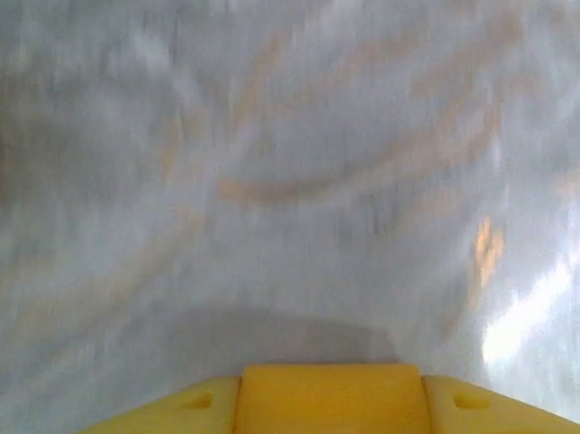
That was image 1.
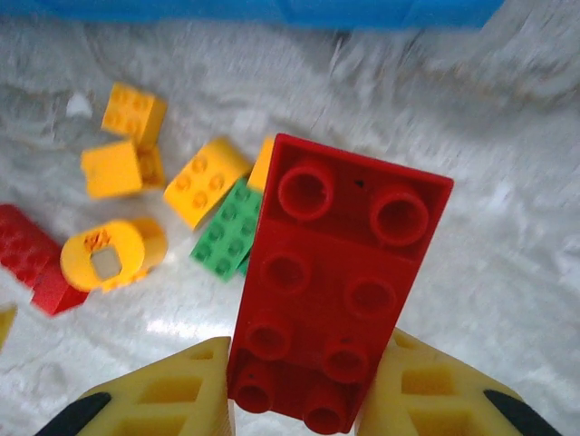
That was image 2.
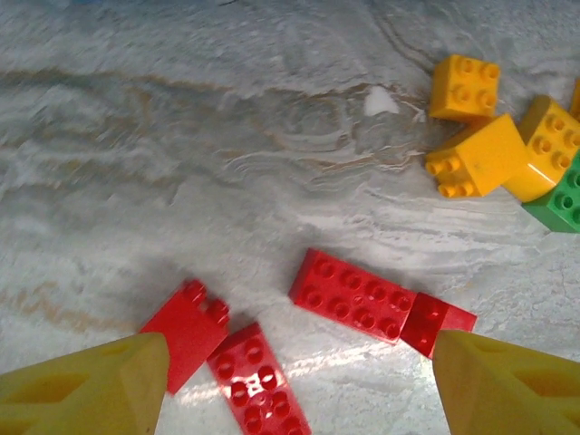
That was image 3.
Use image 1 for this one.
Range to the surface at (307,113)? approx. 9.3 cm
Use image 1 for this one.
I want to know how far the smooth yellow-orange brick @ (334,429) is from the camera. approx. 8.0 cm
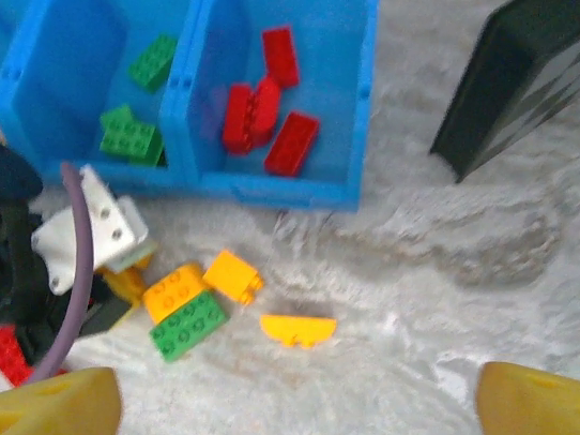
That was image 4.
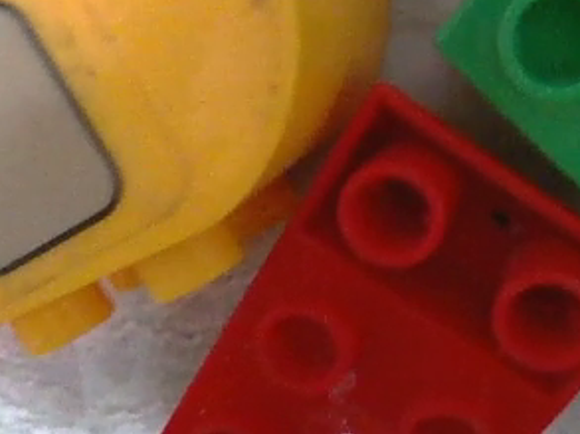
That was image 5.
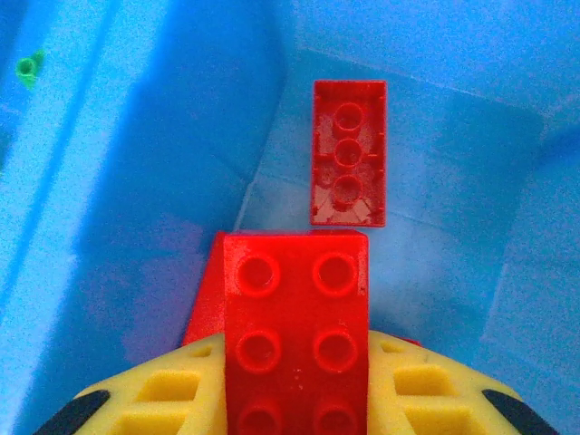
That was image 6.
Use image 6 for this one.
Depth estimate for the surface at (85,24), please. approx. 7.1 cm
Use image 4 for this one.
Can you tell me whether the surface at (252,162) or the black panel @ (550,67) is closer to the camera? the black panel @ (550,67)
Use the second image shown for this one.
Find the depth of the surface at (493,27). approx. 21.6 cm
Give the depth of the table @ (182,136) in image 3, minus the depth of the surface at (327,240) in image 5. 11.9 cm
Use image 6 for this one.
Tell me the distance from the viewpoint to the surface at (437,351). approx. 16.3 cm
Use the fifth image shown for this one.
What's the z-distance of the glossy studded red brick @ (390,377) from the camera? approx. 7.4 cm
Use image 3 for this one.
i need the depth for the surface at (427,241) approx. 22.0 cm
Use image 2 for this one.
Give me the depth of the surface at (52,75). approx. 26.4 cm
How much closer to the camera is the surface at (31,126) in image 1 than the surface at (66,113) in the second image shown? 16.8 cm
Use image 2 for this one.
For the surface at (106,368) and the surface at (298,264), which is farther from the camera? the surface at (106,368)
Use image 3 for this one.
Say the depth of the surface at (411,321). approx. 20.3 cm
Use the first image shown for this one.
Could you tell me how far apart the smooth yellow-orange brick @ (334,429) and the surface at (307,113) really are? approx. 5.3 cm
